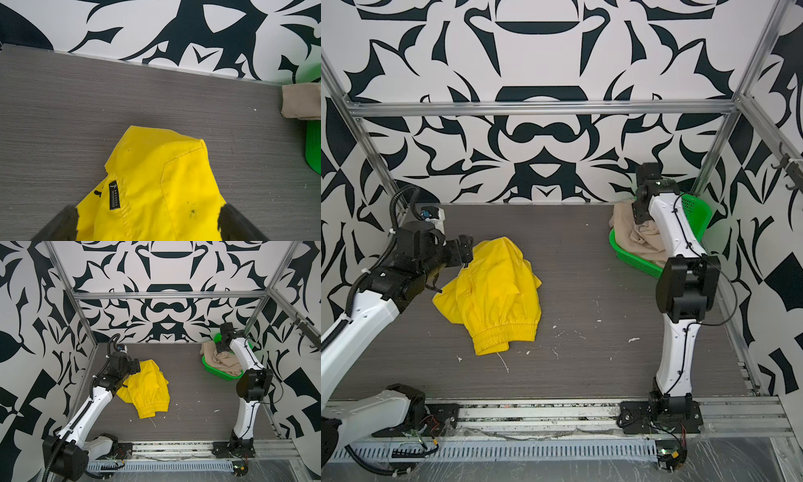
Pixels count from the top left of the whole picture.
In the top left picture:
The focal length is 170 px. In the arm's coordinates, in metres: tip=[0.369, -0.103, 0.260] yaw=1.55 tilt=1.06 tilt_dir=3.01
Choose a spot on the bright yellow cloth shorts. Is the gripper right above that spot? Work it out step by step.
Bright yellow cloth shorts: at (161, 196)
Where the gripper would land: (124, 229)
Gap right in the picture ≈ 0.045 m
Gap up in the picture ≈ 0.033 m
Picture right, in the arm's axes = (cos(yaw), sin(yaw)) = (cos(1.55), sin(1.55)) = (0.021, 1.000)
Picture up, in the arm's axes = (-sin(yaw), cos(yaw)) = (-1.000, 0.021)
Move = gap right × picture right + gap up × picture up = 0.045 × (0.021, 1.000) + 0.033 × (-1.000, 0.021) = (-0.032, 0.046) m
New position = tip + move = (0.369, -0.103) + (-0.032, 0.046) = (0.337, -0.057) m
Length of the move = √((-0.032)² + 0.046²) = 0.056 m
Lined up (within 0.02 m)? 0.056 ≥ 0.02, so no
